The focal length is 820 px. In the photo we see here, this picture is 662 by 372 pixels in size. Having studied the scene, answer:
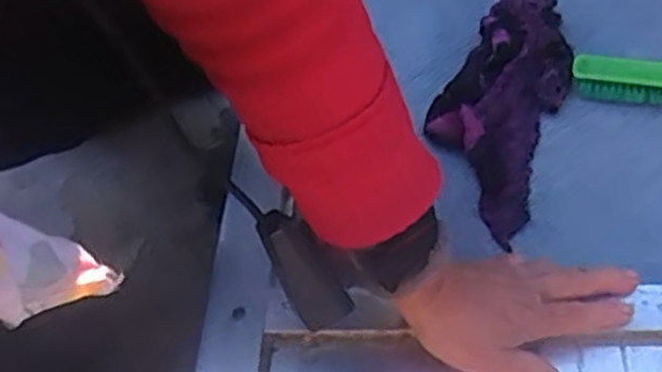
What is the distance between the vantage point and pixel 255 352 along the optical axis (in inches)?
20.46

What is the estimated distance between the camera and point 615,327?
0.515 metres

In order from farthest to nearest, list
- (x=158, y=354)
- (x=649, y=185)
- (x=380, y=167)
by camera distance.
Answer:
(x=649, y=185)
(x=158, y=354)
(x=380, y=167)

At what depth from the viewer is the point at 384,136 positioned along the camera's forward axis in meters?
0.412

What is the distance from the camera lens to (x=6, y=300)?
0.833ft

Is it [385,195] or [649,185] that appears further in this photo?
[649,185]

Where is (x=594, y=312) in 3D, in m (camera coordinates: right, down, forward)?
(0.168, 0.081, 0.509)

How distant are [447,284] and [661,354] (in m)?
0.153

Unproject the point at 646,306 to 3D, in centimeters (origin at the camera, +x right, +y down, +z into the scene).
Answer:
(21.0, 8.0, 52.4)

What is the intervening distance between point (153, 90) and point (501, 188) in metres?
0.314

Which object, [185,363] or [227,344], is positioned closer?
[227,344]

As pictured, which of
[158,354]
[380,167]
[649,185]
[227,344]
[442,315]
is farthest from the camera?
[649,185]

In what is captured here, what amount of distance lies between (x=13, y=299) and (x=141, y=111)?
0.193m

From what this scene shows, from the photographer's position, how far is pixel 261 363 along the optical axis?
0.515 meters

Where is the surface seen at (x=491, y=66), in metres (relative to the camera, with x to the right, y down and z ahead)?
(0.145, -0.108, 0.739)

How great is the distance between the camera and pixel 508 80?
2.395 ft

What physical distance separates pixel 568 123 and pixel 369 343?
31.6 cm

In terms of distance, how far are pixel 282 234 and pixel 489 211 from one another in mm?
226

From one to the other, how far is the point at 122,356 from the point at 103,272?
31.1 cm

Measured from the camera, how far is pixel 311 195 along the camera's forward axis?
0.419 meters

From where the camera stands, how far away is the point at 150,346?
0.612 metres

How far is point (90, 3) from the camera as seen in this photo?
369 mm

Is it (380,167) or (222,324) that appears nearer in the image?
(380,167)
